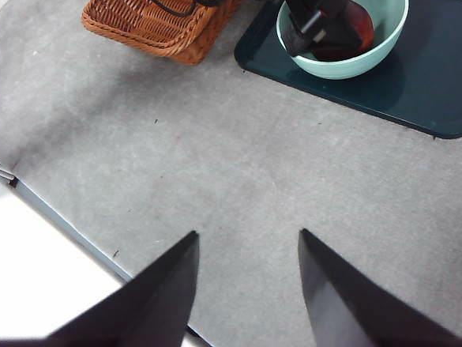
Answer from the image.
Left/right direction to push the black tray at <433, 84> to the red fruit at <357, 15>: left.
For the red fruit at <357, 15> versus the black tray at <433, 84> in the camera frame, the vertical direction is up.
